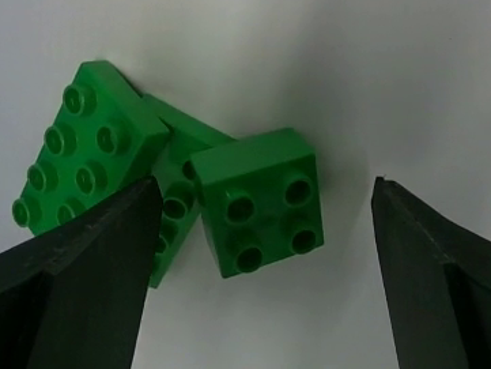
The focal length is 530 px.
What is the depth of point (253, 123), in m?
0.16
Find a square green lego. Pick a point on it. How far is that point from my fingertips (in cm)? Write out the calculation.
Where the fingertips would meet: at (263, 191), depth ≈ 14.9 cm
Square green lego: at (257, 181), depth ≈ 13.8 cm
Forward = object depth − fingertip depth = 13.8 − 14.9 = -1.1 cm
Right of the fingertips ≈ -0.1 cm
Down from the fingertips ≈ -0.4 cm
Straight-line distance = √(forward² + right² + down²) = √((-1.1)² + (-0.1)² + (-0.4)²) = 1.2 cm
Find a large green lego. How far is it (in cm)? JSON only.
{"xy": [193, 136], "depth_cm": 15.2}
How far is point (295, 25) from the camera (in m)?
0.14
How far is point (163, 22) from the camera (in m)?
0.15
